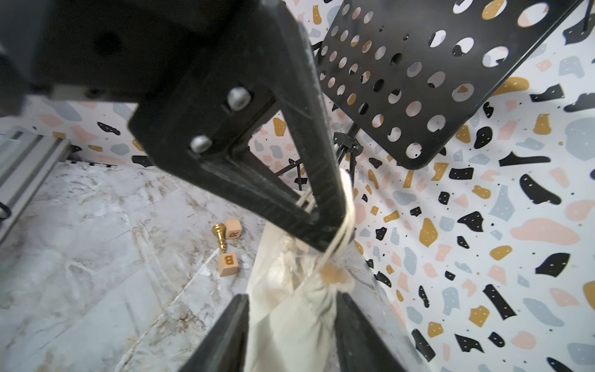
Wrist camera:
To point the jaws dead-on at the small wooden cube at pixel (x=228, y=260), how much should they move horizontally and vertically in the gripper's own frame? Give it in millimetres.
You'd move 127 millimetres left and 213 millimetres down.
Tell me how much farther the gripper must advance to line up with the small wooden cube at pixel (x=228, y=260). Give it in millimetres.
Still 236 millimetres.
